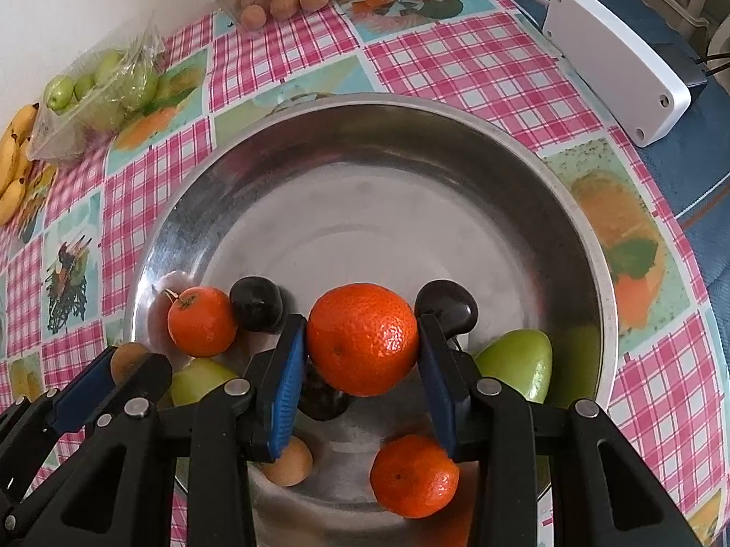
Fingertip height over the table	3 centimetres.
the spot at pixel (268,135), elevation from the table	3 centimetres.
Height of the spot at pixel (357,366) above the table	5 centimetres.
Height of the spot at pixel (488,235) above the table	0 centimetres.
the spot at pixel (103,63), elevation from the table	4 centimetres.
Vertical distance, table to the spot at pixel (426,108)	3 centimetres.
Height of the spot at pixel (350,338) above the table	6 centimetres.
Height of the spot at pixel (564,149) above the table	0 centimetres.
